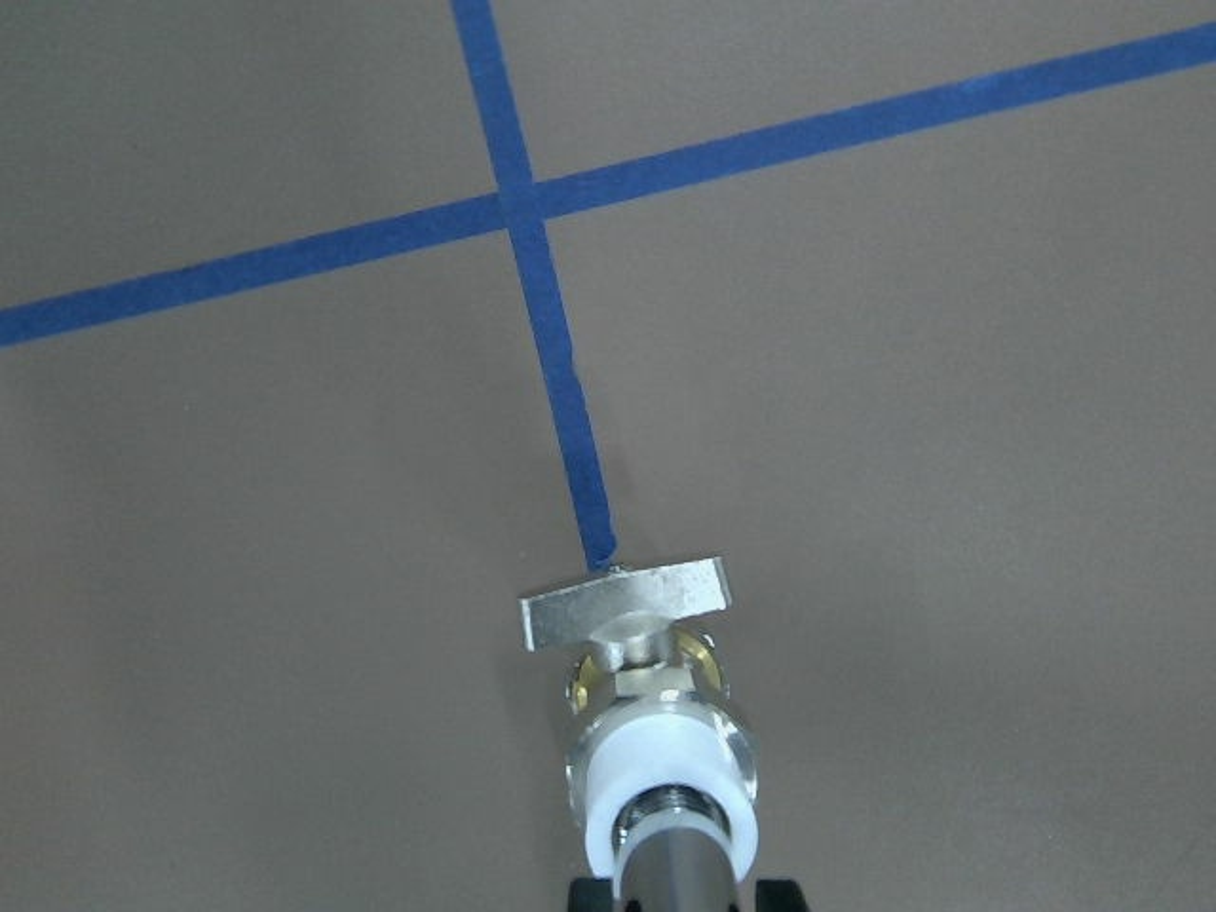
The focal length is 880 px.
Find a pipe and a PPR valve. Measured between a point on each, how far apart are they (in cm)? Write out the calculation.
Pipe: pixel (669, 861), depth ≈ 15.7 cm
PPR valve: pixel (656, 730), depth ≈ 18.4 cm
Gap in the image plane ≈ 1.5 cm
Depth gap = 18.4 - 15.7 = 2.7 cm
Straight-line distance = √(gap in the image plane² + depth gap²) = √(1.5² + 2.7²) = 3.1 cm
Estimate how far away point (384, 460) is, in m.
0.249
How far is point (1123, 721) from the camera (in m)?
0.261
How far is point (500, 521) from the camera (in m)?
0.252
